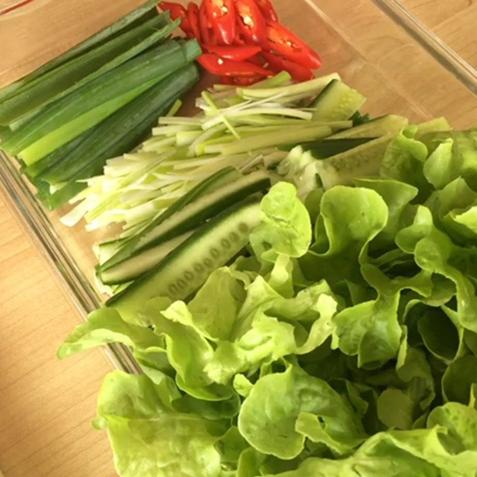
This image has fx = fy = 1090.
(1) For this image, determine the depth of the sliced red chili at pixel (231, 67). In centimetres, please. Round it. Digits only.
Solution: 59
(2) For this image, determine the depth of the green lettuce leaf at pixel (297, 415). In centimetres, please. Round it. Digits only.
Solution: 41
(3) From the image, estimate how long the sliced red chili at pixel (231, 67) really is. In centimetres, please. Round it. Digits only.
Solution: 4
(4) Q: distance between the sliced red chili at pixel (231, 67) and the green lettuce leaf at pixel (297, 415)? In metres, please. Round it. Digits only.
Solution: 0.24
